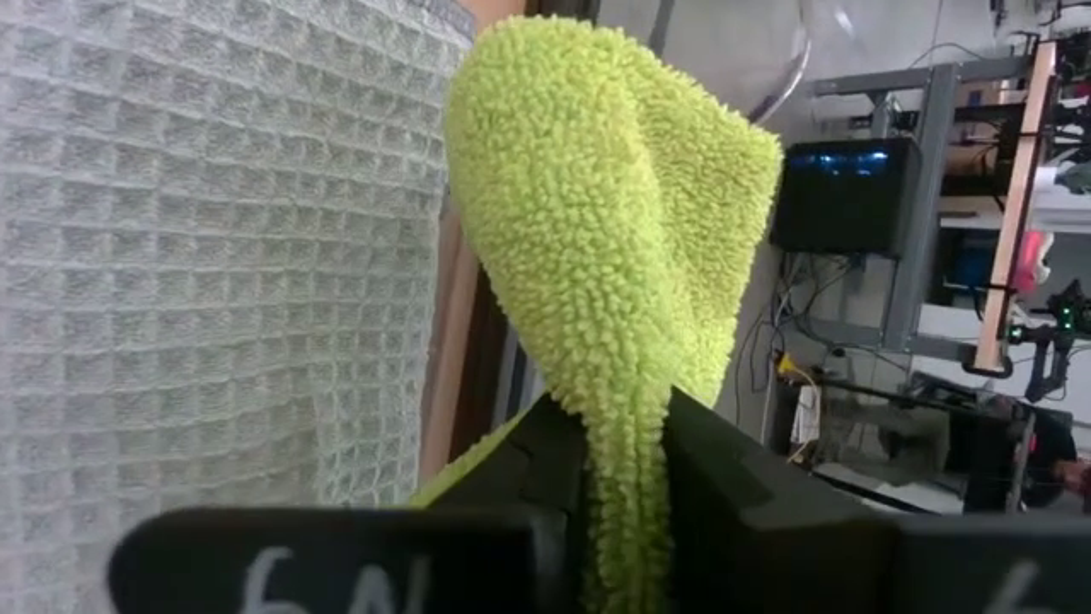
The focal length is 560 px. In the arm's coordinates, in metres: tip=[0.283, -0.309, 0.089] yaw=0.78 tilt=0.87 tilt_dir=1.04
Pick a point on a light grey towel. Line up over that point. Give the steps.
Light grey towel: pixel (205, 273)
Where the gripper would land: (355, 335)
Gap right in the picture ≈ -0.039 m
Gap up in the picture ≈ 0.022 m
Picture right, in the arm's axes = (cos(yaw), sin(yaw)) = (cos(0.78), sin(0.78)) = (0.711, 0.703)
Picture up, in the arm's axes = (-sin(yaw), cos(yaw)) = (-0.703, 0.711)
Move = gap right * picture right + gap up * picture up = -0.039 * (0.711, 0.703) + 0.022 * (-0.703, 0.711) = (-0.043, -0.012) m
New position = tip + move = (0.283, -0.309) + (-0.043, -0.012) = (0.240, -0.321) m
Length of the move = sqrt((-0.043)^2 + (-0.012)^2) = 0.045 m
Lined up to begin with (within 0.02 m)? 0.045 >= 0.02, so no
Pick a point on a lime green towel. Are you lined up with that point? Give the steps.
Lime green towel: pixel (606, 256)
Where the gripper would land: (355, 335)
Gap right in the picture ≈ -0.015 m, after correcting for the viewing angle (in raw pixels, the point is right of the landing spot)
Gap up in the picture ≈ 0.029 m
Picture right, in the arm's axes = (cos(yaw), sin(yaw)) = (cos(0.78), sin(0.78)) = (0.711, 0.703)
Picture up, in the arm's axes = (-sin(yaw), cos(yaw)) = (-0.703, 0.711)
Move = gap right * picture right + gap up * picture up = -0.015 * (0.711, 0.703) + 0.029 * (-0.703, 0.711) = (-0.031, 0.010) m
New position = tip + move = (0.283, -0.309) + (-0.031, 0.010) = (0.252, -0.299) m
Length of the move = sqrt((-0.031)^2 + 0.010^2) = 0.033 m
Lined up (within 0.02 m)? 0.033 >= 0.02, so no
